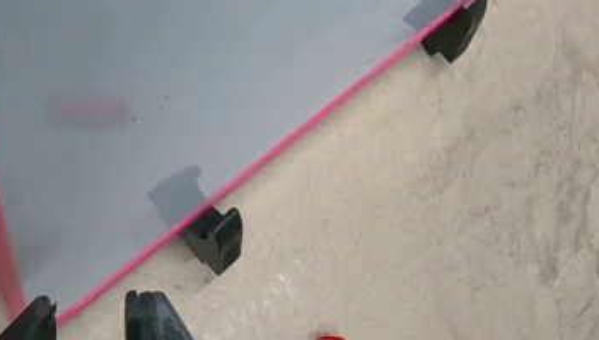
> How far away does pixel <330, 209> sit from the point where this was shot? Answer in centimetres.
The depth is 32.7 centimetres.
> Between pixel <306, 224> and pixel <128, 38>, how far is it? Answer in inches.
It's about 8.4 inches.
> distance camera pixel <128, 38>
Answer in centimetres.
Maybe 11.4 centimetres.
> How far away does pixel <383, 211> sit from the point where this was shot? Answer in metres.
Looks like 0.343 metres.
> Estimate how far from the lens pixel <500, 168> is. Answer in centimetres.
It's roughly 38.3 centimetres from the lens.
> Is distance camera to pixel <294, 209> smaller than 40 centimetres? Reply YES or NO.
YES
